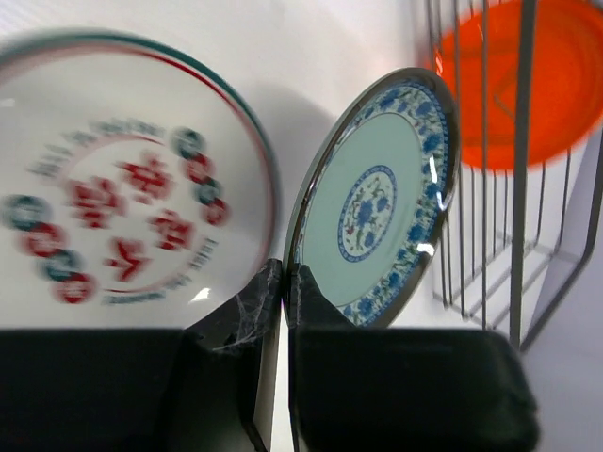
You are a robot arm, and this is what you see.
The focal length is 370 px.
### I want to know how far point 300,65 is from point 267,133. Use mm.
Approx. 55 mm

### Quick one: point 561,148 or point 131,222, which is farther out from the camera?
Point 561,148

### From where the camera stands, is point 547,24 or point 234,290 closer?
Point 234,290

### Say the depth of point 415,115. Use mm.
Approx. 185 mm

